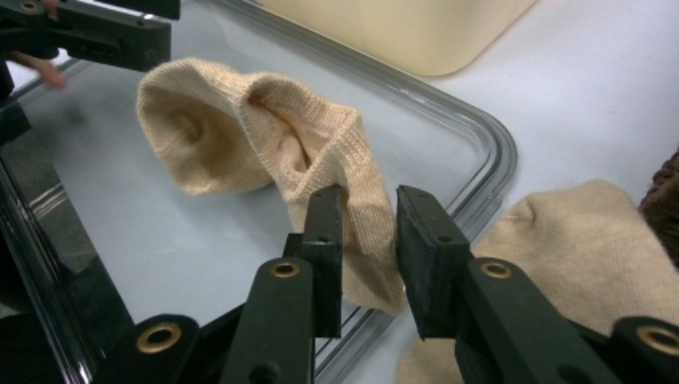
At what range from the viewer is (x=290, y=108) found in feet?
0.318

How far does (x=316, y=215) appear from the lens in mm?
86

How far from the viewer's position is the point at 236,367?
0.047 metres

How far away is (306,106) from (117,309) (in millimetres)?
125

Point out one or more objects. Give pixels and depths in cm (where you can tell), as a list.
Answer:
- beige sock (242, 130)
- metal tray (120, 240): 16.8 cm

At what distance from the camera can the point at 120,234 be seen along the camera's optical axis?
170mm

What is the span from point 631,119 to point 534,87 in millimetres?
44

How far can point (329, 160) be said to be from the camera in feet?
0.319

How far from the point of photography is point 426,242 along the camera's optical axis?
0.244ft

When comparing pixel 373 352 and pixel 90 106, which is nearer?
pixel 373 352

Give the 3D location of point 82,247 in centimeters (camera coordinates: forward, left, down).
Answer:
(17.0, 12.6, 2.7)

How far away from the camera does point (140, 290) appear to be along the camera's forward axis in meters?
0.152

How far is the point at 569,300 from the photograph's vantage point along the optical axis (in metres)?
0.093

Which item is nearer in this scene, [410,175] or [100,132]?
[410,175]

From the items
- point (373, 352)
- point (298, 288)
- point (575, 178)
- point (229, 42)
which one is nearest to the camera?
point (298, 288)

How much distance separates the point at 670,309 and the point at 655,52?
160 millimetres

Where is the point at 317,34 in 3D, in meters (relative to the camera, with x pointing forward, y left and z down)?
(0.226, 0.013, -0.103)

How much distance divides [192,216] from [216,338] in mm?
118
